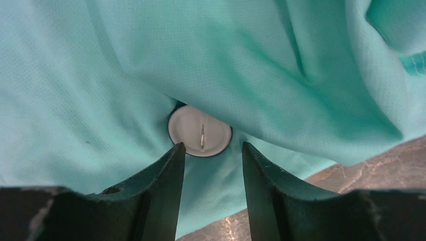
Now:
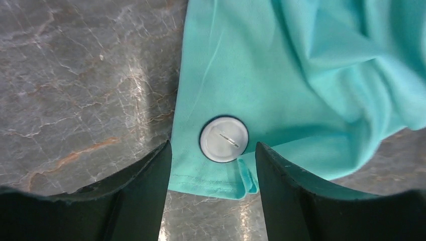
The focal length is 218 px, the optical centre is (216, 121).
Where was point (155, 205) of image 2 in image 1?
on the gripper
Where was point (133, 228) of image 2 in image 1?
on the gripper
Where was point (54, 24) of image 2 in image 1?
out of view
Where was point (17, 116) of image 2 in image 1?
out of view
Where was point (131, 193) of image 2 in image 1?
on the gripper
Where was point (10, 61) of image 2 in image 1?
out of view
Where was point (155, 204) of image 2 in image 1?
on the gripper
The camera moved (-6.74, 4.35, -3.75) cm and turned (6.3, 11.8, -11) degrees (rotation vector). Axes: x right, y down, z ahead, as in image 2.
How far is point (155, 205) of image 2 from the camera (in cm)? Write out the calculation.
In image 1: it moves with the camera, so can't triangulate
Depth ≈ 10.7 cm
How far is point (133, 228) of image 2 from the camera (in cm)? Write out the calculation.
In image 1: it moves with the camera, so can't triangulate
Depth ≈ 7.9 cm
